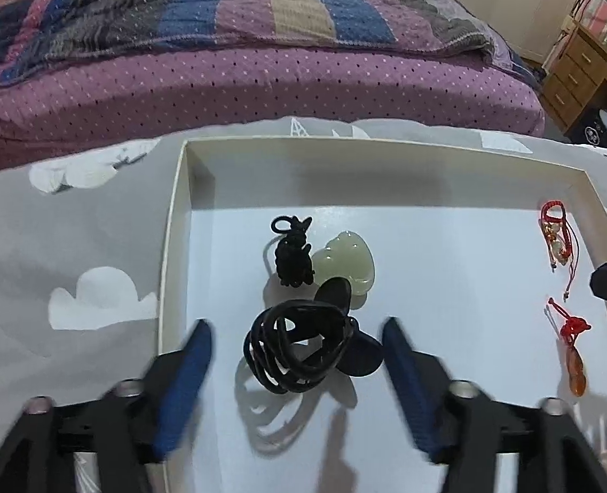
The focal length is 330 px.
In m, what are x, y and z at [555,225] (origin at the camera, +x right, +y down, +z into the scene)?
(0.202, -0.016, 0.207)

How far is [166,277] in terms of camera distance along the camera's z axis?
0.13 metres

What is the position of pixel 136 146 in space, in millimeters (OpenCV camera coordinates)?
(-116, -69, 201)

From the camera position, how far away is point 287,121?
0.22 metres

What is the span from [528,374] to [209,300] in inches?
7.68

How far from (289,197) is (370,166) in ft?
0.17

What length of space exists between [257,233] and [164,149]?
0.09 metres

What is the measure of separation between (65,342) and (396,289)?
184mm

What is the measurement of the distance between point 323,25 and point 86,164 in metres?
0.79

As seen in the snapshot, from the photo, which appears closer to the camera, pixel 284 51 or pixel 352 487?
pixel 352 487

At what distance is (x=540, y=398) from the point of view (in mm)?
152

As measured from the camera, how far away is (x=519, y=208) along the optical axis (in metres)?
0.22

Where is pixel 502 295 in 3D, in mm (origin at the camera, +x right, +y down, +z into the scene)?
(127, 32, 182)

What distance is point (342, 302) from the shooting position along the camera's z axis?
0.14m

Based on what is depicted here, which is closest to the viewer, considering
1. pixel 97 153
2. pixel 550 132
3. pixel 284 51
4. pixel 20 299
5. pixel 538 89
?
pixel 20 299

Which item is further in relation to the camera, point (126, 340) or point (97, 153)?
point (97, 153)

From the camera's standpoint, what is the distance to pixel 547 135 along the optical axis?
1.59m

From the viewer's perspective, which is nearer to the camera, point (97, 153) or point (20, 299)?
point (20, 299)

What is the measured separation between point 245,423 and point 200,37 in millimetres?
865

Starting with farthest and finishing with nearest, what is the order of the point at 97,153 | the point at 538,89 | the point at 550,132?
1. the point at 550,132
2. the point at 538,89
3. the point at 97,153

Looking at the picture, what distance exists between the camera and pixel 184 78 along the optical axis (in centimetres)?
69.3

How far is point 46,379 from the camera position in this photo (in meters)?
0.12

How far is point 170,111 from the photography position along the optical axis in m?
0.74
